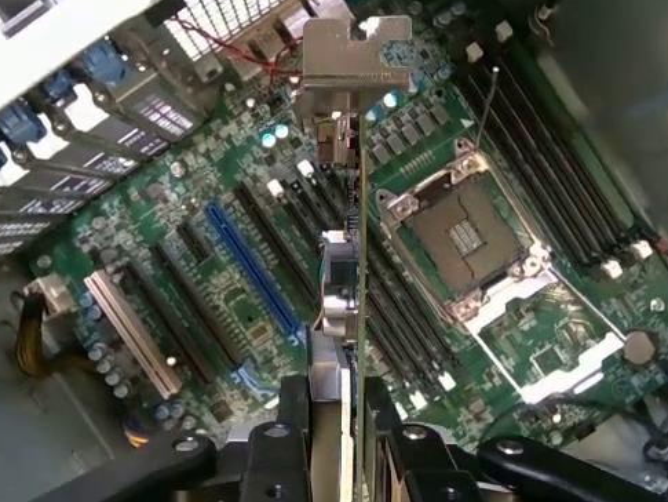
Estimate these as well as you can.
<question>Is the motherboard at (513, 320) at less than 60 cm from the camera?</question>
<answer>Yep</answer>
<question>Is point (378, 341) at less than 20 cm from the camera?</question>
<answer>Nope</answer>
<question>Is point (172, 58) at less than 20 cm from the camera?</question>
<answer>Nope</answer>
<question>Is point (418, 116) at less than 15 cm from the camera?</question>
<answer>Nope</answer>
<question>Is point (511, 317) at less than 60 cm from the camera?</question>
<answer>Yep</answer>
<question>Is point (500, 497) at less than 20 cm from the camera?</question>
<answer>Yep</answer>
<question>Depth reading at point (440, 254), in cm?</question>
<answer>32.7 cm</answer>
